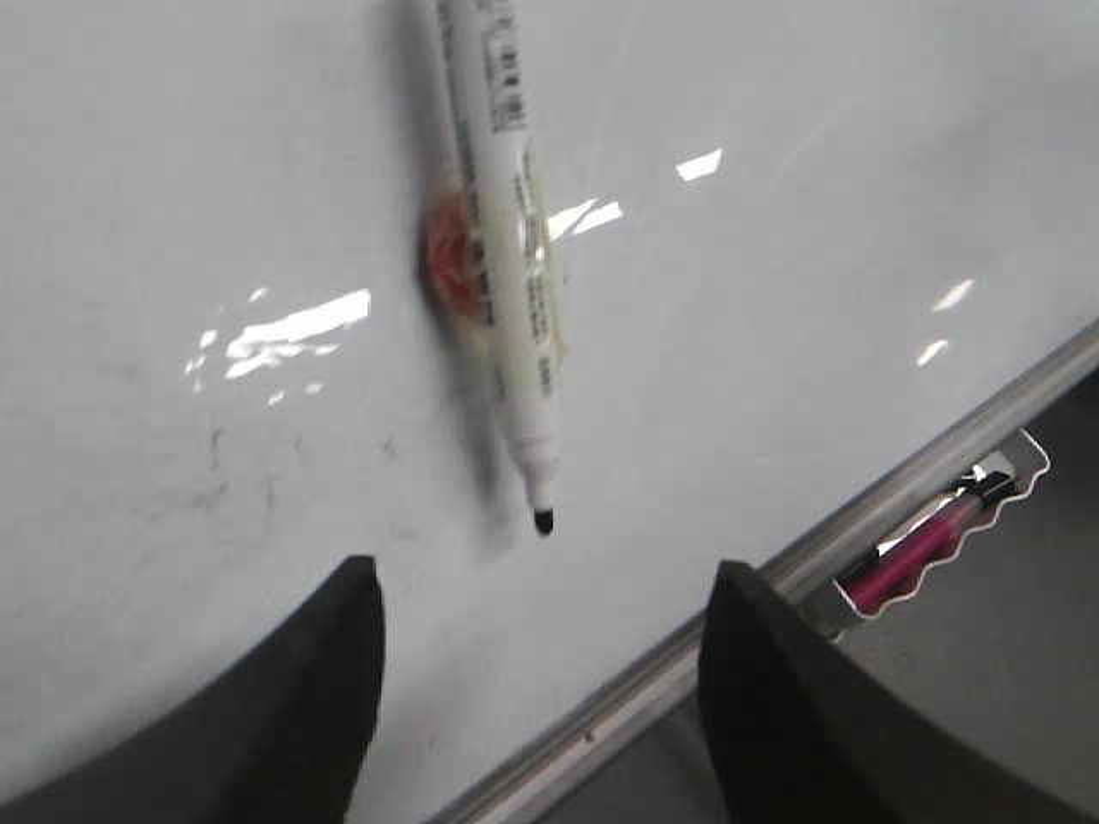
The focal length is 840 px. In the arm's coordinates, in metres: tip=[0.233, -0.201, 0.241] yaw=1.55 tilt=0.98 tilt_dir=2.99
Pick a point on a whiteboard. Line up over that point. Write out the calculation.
Whiteboard: at (826, 206)
Spot straight below the gripper: (449, 765)
Error right in the image ≈ 0.097 m
Error up in the image ≈ 0.153 m
Image right, in the arm's axes = (cos(yaw), sin(yaw)) = (cos(1.55), sin(1.55)) = (0.021, 1.000)
Image up, in the arm's axes = (-sin(yaw), cos(yaw)) = (-1.000, 0.021)
Move = error right × image right + error up × image up = 0.097 × (0.021, 1.000) + 0.153 × (-1.000, 0.021) = (-0.151, 0.100) m
New position = tip + move = (0.233, -0.201) + (-0.151, 0.100) = (0.082, -0.101) m
Distance to move = √((-0.151)² + 0.100²) = 0.181 m
Lined up already (within 0.02 m)? 0.181 ≥ 0.02, so no
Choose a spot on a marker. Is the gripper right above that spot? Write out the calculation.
Marker: at (509, 236)
Spot straight below the gripper: (449, 765)
Error right in the image ≈ -0.007 m (as if seen from straight overhead; perspective puts the point's pixel right of the landing spot)
Error up in the image ≈ 0.081 m
Image right, in the arm's axes = (cos(yaw), sin(yaw)) = (cos(1.55), sin(1.55)) = (0.021, 1.000)
Image up, in the arm's axes = (-sin(yaw), cos(yaw)) = (-1.000, 0.021)
Move = error right × image right + error up × image up = -0.007 × (0.021, 1.000) + 0.081 × (-1.000, 0.021) = (-0.081, -0.005) m
New position = tip + move = (0.233, -0.201) + (-0.081, -0.005) = (0.152, -0.206) m
Distance to move = √((-0.081)² + (-0.005)²) = 0.081 m
Lined up (within 0.02 m)? 0.081 ≥ 0.02, so no
